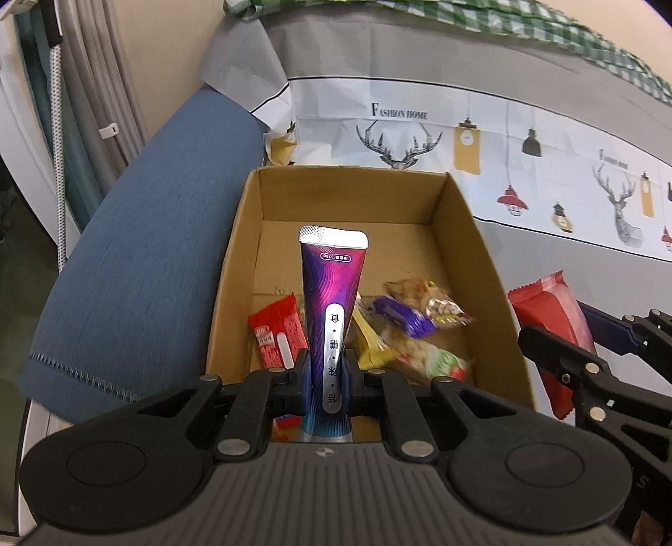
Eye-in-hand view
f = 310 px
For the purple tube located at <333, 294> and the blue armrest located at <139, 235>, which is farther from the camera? The blue armrest.
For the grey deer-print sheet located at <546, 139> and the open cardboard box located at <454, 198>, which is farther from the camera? The grey deer-print sheet.
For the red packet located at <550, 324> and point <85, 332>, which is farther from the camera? Point <85, 332>.
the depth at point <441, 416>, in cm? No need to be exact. Roughly 8 centimeters.
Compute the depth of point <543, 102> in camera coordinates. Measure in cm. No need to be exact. Roughly 50 centimeters.
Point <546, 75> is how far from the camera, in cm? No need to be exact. Roughly 46 centimeters.
